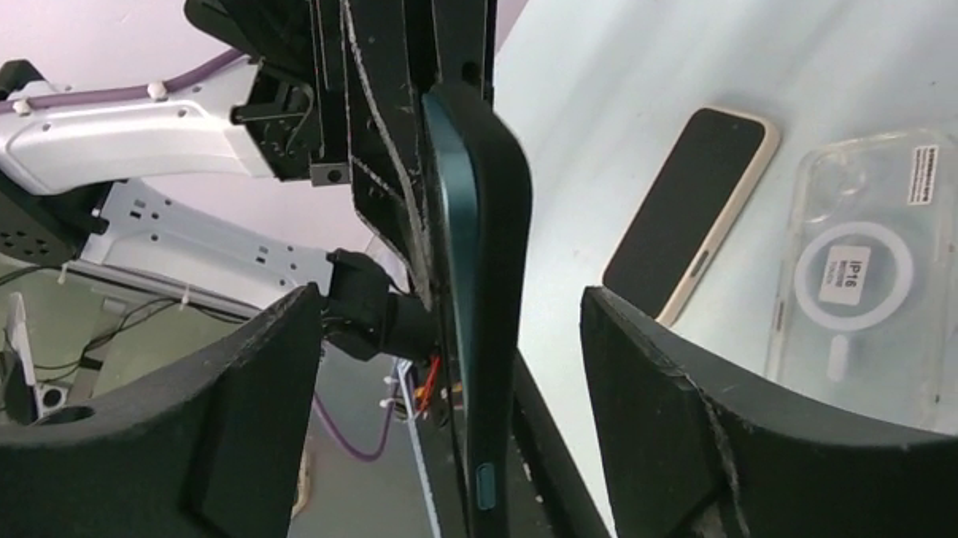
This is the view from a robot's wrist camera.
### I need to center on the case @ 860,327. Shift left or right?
right

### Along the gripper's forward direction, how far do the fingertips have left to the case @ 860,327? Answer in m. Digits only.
0.065

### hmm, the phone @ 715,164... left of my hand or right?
right

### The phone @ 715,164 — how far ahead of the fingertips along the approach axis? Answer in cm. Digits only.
20.2

